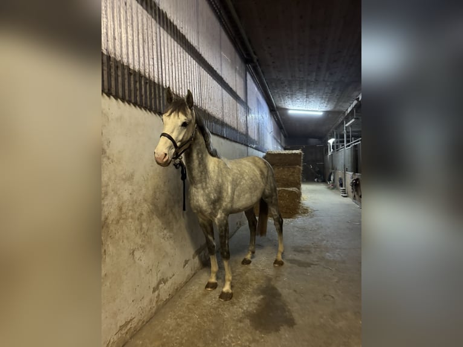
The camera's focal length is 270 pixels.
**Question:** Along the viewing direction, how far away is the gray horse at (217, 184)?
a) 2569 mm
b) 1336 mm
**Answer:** a

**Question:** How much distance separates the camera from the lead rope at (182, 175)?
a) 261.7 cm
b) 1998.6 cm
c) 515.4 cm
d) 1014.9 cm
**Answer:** a

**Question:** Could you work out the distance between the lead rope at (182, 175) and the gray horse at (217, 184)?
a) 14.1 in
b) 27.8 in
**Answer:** a

